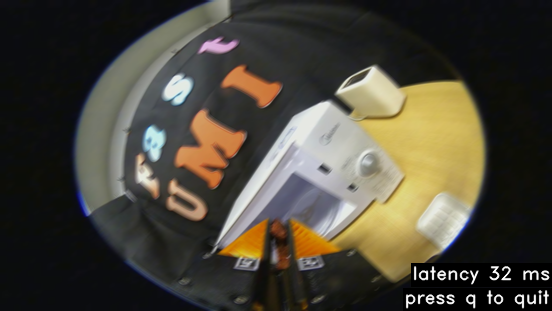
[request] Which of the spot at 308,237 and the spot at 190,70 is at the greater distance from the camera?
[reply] the spot at 190,70
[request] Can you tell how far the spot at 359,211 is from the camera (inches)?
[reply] 9.5 in
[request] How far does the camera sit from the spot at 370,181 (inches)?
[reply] 6.9 in
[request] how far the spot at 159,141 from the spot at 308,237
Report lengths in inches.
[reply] 35.6 in
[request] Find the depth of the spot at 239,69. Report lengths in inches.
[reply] 21.2 in
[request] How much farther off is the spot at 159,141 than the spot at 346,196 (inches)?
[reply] 15.1 in
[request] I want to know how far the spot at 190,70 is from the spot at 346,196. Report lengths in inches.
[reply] 37.6 in
